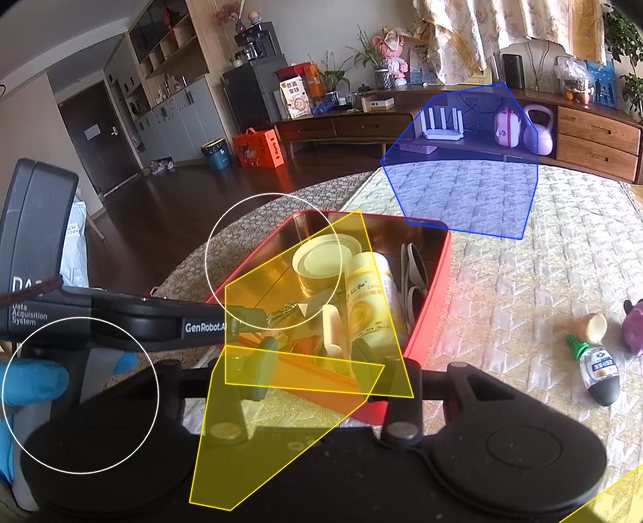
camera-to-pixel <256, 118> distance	2.2 m
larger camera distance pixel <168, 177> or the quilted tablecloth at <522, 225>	pixel <168, 177>
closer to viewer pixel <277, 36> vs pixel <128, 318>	pixel <128, 318>
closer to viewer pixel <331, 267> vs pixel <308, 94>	pixel <331, 267>
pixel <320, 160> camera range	2.1 m
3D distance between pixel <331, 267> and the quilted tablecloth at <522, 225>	0.3 m
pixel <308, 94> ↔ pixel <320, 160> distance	0.6 m
